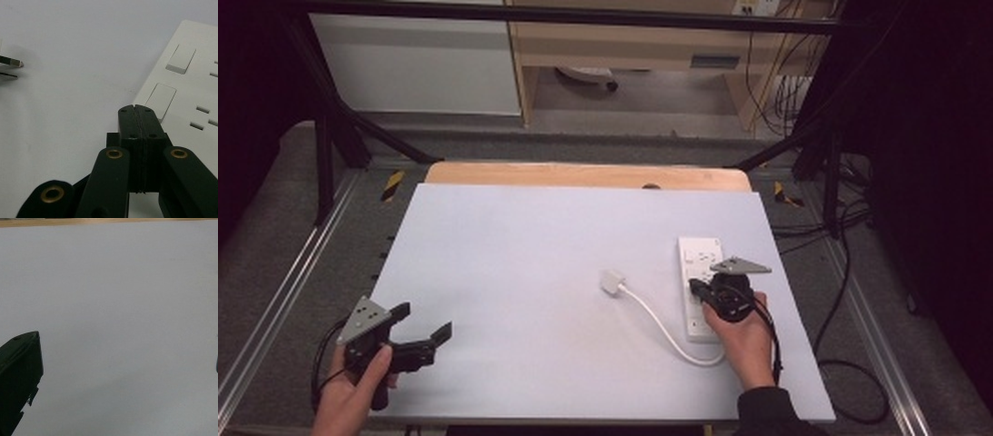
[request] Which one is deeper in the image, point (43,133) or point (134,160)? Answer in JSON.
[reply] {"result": "point (43,133)"}
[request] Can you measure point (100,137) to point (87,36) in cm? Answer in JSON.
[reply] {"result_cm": 11.6}
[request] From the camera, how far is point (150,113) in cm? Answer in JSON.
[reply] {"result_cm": 10.0}
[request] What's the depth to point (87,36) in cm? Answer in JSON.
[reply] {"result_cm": 20.7}
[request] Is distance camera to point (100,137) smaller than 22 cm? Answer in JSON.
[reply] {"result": true}
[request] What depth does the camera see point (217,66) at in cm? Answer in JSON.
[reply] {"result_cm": 13.6}
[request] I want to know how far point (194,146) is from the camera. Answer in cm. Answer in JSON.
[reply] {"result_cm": 10.7}
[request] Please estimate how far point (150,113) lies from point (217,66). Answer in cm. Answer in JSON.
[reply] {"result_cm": 7.4}
